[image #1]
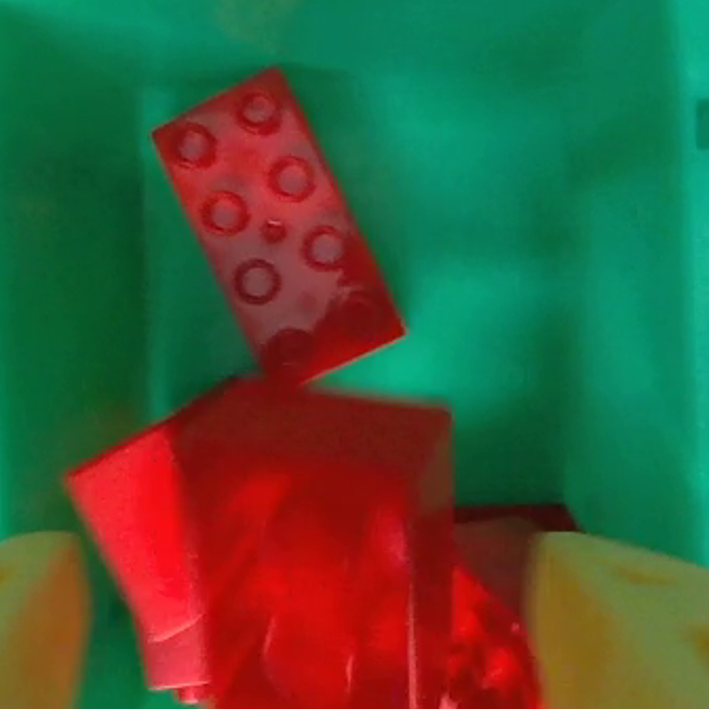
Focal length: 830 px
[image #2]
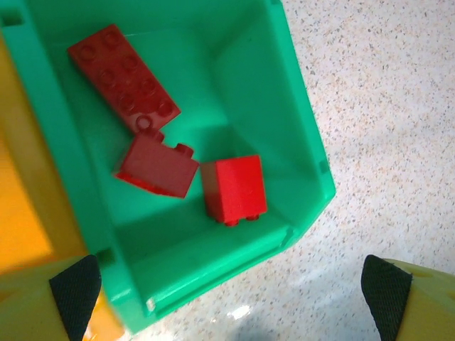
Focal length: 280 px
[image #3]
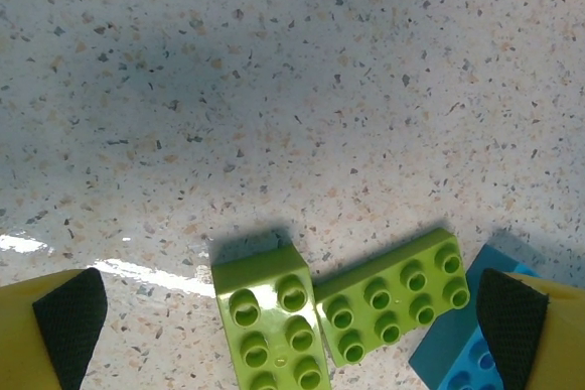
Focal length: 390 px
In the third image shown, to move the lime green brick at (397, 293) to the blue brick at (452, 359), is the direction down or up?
Down.
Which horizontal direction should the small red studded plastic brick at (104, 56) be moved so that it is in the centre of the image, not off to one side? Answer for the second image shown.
Right.
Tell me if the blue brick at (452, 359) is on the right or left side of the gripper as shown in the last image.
Right.
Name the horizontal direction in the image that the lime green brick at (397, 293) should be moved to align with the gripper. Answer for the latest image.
Left.
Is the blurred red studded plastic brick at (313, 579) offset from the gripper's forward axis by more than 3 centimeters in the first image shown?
No.
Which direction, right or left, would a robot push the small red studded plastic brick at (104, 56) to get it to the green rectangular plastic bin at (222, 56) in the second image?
Right.
